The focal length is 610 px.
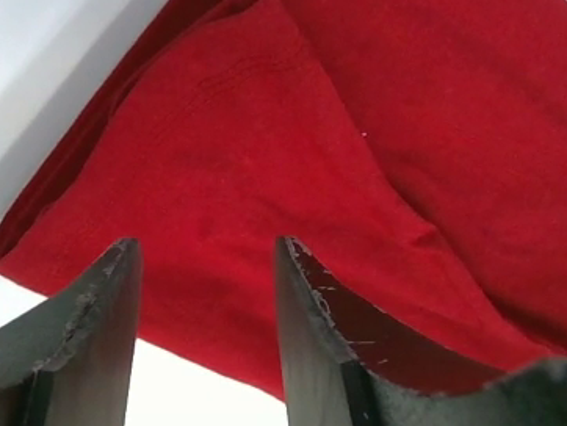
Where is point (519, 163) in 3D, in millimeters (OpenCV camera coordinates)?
(103, -23, 281)

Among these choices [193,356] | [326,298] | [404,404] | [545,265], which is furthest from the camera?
[545,265]

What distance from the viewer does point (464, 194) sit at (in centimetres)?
27.9

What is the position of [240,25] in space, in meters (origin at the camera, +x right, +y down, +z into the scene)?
(-0.015, -0.065, 0.208)

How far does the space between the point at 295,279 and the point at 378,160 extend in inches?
5.87

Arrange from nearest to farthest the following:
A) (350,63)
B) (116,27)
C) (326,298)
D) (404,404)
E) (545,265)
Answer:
1. (404,404)
2. (326,298)
3. (116,27)
4. (350,63)
5. (545,265)

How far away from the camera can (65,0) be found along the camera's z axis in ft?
0.62

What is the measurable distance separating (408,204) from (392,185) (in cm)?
1.3

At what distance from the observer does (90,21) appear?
19.5 cm

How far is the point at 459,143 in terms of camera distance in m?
0.27

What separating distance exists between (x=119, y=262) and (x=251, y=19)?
118 mm

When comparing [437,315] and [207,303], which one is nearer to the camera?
[207,303]

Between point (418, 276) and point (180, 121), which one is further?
point (418, 276)

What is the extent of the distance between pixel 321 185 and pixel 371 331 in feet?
0.53

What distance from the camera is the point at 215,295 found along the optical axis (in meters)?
0.26

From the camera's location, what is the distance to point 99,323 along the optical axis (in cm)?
9.1

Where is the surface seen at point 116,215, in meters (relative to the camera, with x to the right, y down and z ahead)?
(-0.063, 0.000, 0.223)

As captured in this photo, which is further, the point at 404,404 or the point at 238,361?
the point at 238,361

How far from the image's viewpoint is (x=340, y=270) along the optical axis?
0.894 ft

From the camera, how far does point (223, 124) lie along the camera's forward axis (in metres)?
0.22

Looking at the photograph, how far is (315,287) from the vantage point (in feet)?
0.36

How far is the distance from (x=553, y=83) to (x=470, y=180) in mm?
52

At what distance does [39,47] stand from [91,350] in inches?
5.61
